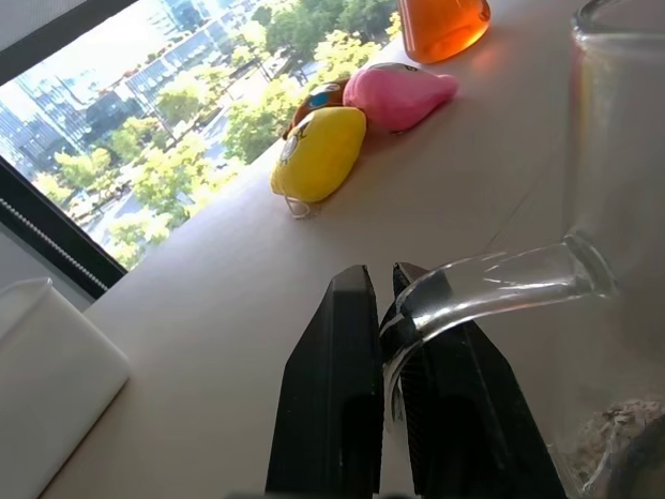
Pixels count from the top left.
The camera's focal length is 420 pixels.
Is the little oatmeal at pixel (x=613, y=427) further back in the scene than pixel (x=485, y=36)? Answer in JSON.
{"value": false}
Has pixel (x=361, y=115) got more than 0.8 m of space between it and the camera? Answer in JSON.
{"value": false}
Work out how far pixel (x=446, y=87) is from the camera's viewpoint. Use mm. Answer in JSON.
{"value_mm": 364}
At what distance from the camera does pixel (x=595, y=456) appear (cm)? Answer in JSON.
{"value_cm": 11.7}
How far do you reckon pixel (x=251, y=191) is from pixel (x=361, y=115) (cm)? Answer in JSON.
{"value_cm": 17.0}
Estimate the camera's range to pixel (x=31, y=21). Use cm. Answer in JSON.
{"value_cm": 61.2}
